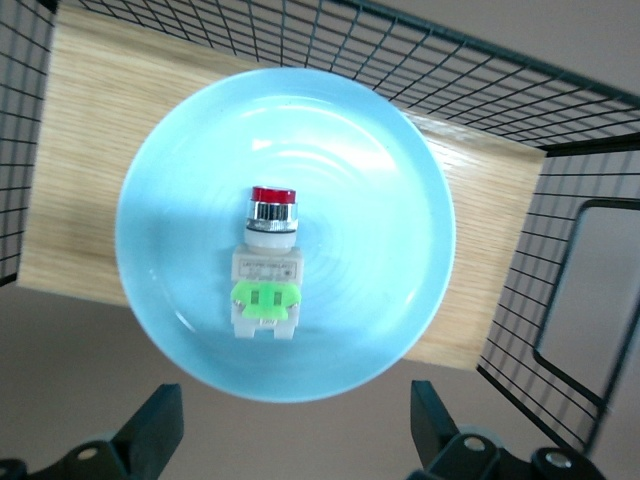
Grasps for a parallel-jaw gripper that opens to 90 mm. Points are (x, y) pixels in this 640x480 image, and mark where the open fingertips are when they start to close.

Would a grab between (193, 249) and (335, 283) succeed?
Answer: Yes

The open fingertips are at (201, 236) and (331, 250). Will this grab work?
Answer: Yes

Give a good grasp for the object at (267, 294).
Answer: [[214, 259], [316, 263]]

